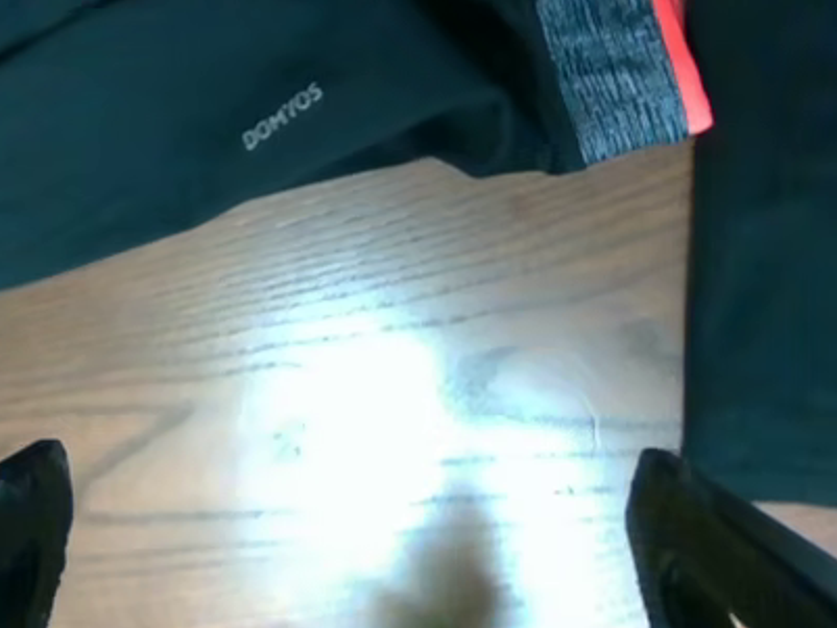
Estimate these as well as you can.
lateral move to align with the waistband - 9 centimeters to the right.
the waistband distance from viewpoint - 25 centimeters.
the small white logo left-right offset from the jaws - 3 centimeters to the left.
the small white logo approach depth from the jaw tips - 21 centimeters.
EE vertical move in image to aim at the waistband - Up.
